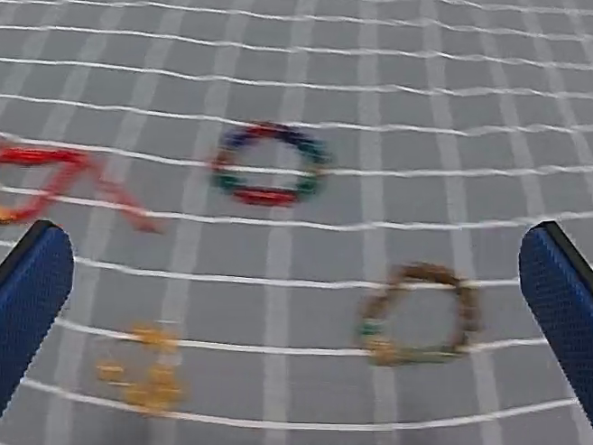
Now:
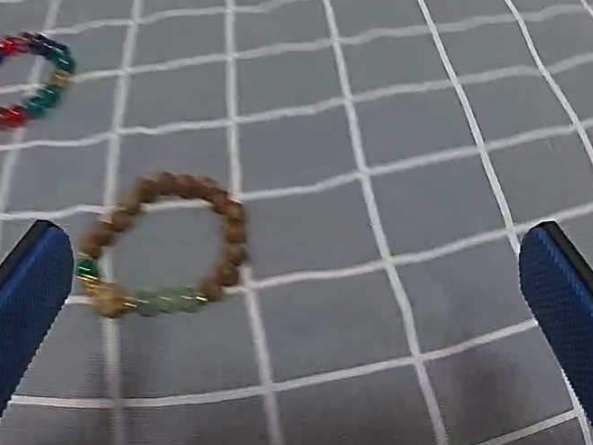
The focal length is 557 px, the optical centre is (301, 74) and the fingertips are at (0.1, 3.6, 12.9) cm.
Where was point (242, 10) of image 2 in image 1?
[457, 133]
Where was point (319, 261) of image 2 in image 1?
[523, 333]
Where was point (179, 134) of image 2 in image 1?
[421, 231]
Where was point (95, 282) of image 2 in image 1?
[374, 339]
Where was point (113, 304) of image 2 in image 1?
[392, 356]
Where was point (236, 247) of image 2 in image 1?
[469, 320]
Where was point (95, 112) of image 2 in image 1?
[347, 204]
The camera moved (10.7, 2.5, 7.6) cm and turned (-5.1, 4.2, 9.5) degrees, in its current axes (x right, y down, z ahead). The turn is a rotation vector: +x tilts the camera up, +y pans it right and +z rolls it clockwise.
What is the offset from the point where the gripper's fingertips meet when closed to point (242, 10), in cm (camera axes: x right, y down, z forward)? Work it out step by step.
Match in image 1: (457, 133)
Lens distortion: small
Without the rotation = (457, 133) rotated by (5.1, -4.2, -9.5) degrees = (417, 60)
Shift in x = 417 − 242 = 175 px
Pixels from centre = 417 − 301 = 116 px
Depth = (focal length × move right − pixels from centre × move ahead) ÷ shift = (557 × 10.7 − 116 × 7.6) ÷ 175 = (5959.9 − 881.6) ÷ 175 = 5078.3 ÷ 175 = 29.0 cm
Right of the camera = (x − centre x) × depth ÷ focal length = (242 − 301) × 29.0 ÷ 557 = -3.1 cm
Down from the camera = (y − centre y) × depth ÷ focal length = (10 − 74) × 29.0 ÷ 557 = -3.3 cm
From the fingertips = (right, down, depth) − fingertips = (-3.1, -3.3, 29.0) − (0.1, 3.6, 12.9) = (-3.2, -6.9, 16.1) cm
Between the fingers? no
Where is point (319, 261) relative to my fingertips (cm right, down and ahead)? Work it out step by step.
Match in image 1: (523, 333)
Lens distortion: too large to triangulate
Depth by eye ≈ 18.7 cm
Right of the camera ≈ 0.6 cm
Down from the camera ≈ 6.5 cm
From the fingertips = (right, down, depth) − fingertips = (0.6, 6.5, 18.7) − (0.1, 3.6, 12.9) = (0.5, 2.9, 5.8) cm
Between the fingers? no
